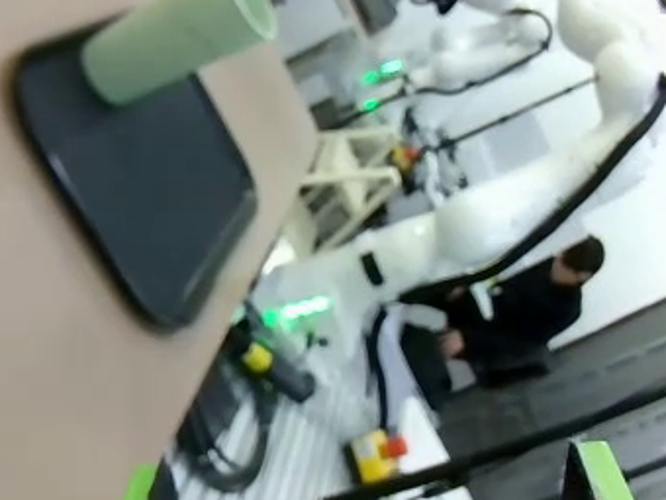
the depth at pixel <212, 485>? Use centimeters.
~80.5cm.

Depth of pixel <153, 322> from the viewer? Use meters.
~0.568m.

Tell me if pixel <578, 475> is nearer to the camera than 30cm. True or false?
True.

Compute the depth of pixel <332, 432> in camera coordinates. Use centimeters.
~115.9cm.

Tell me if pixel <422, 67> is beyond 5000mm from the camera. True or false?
False.

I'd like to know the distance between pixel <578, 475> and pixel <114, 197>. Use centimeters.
~51.3cm.

